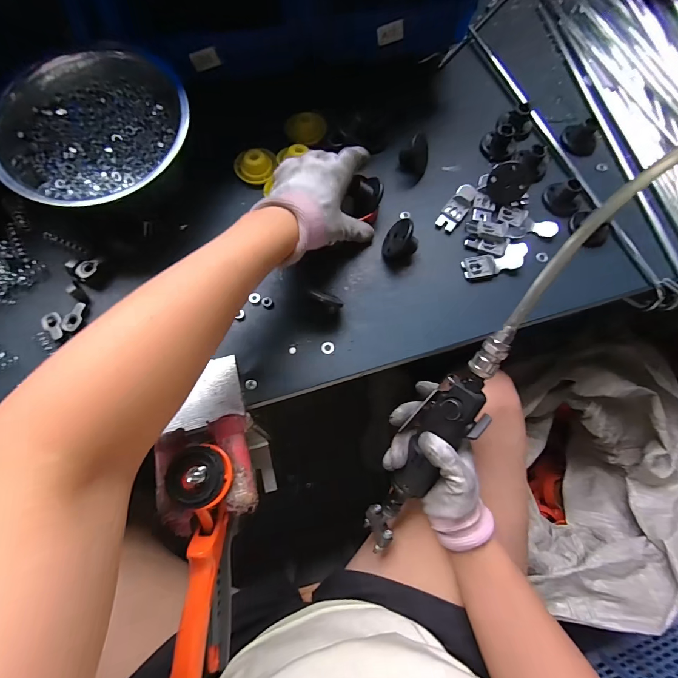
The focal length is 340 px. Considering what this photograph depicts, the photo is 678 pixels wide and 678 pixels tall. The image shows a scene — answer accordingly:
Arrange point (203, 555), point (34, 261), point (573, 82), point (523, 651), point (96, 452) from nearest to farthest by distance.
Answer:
1. point (96, 452)
2. point (203, 555)
3. point (523, 651)
4. point (34, 261)
5. point (573, 82)

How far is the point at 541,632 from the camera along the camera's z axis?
0.972 ft

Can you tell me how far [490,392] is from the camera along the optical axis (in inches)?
15.06

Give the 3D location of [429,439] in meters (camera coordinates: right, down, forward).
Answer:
(0.083, 0.093, 0.311)

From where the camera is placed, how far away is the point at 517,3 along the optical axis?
51.3 centimetres

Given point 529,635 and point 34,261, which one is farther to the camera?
point 34,261

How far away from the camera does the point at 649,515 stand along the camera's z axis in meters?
0.463

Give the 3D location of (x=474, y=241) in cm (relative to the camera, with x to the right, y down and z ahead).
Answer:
(15.3, -11.0, 37.9)

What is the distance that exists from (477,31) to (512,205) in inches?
11.79

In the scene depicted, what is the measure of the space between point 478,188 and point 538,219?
7.8 cm

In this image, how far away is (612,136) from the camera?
0.426 m

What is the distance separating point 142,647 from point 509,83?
80.7 cm

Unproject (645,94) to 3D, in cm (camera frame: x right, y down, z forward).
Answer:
(40.8, -32.5, 44.8)

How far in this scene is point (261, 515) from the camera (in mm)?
727

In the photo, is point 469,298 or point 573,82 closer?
point 469,298

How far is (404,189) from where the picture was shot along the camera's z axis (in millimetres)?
405

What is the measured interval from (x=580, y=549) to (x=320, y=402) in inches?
20.74

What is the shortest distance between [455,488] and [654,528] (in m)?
0.364

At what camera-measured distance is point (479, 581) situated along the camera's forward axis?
1.047 feet

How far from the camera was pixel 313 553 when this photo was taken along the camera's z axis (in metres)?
0.725

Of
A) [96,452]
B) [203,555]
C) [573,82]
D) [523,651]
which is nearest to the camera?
[96,452]

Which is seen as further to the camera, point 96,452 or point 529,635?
point 529,635

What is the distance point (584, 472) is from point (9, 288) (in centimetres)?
86.1
